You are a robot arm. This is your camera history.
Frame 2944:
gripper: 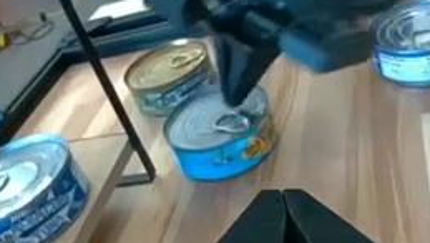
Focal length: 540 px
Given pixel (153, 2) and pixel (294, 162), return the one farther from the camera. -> Pixel (294, 162), by depth.
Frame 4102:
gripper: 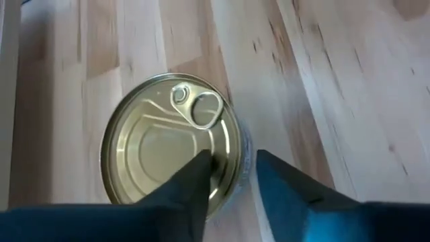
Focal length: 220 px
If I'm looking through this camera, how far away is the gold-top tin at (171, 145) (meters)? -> It's 0.109 meters away.
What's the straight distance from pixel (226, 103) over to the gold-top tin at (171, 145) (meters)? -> They're about 0.035 meters apart.
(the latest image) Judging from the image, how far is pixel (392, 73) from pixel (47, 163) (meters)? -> 0.237 meters or so.
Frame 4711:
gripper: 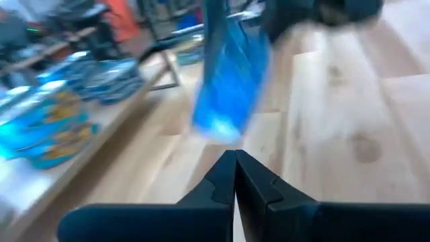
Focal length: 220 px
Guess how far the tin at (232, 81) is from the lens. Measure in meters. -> That's 0.148 meters.
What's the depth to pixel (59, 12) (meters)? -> Close to 3.346 meters.
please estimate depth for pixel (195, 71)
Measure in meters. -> Depth: 0.434 meters.
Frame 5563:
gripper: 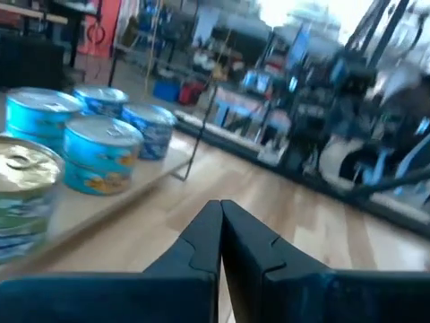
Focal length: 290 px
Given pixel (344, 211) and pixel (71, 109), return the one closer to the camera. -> Closer: pixel (71, 109)
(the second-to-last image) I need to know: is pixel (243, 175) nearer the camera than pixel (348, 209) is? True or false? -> false
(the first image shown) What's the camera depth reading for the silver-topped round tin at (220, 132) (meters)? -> It's roughly 0.398 meters from the lens.
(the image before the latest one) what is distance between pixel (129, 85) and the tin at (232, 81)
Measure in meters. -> Approximately 0.220 meters.
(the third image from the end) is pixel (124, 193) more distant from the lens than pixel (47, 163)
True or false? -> false
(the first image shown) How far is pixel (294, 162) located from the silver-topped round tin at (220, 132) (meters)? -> They're about 0.059 meters apart.
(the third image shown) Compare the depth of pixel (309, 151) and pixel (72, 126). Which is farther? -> My answer is pixel (72, 126).
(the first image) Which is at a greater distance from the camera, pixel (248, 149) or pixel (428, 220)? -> My answer is pixel (248, 149).
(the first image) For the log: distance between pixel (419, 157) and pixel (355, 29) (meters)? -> Looks like 0.101 meters.
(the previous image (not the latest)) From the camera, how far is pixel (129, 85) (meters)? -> About 0.317 meters from the camera.
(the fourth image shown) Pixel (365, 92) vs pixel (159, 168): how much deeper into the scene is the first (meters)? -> Pixel (365, 92) is 0.089 meters farther back.
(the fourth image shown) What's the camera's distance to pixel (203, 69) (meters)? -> Somewhere near 4.344 meters.
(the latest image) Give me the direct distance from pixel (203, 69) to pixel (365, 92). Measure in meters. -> Approximately 4.045 meters.
